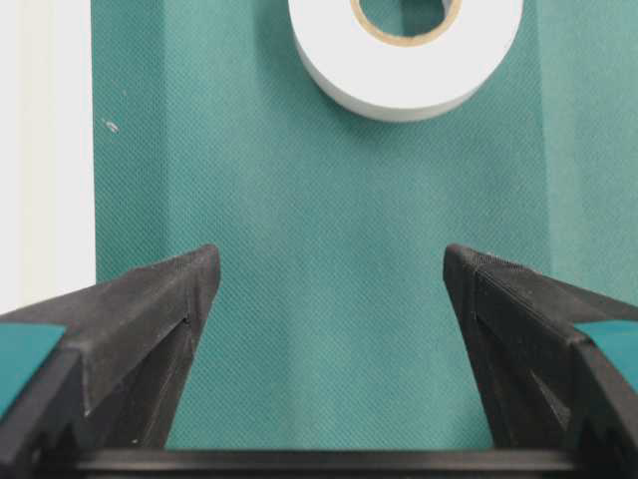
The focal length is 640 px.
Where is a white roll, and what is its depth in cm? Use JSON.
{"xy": [386, 77], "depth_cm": 20.0}
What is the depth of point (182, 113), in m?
0.220
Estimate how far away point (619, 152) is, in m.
0.217
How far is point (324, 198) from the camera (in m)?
0.217
